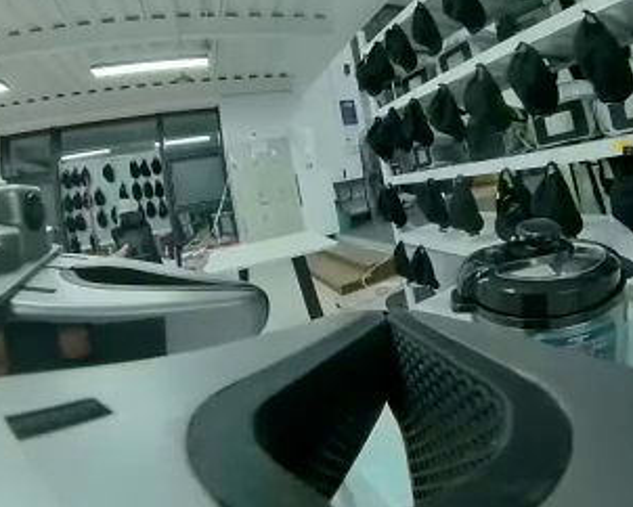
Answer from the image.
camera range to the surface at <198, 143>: 4.58 m.
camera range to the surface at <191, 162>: 4.61 m.
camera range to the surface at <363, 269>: 3.24 m.
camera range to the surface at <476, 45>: 1.07 m.
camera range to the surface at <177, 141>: 4.51 m.
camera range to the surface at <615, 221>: 0.95 m.
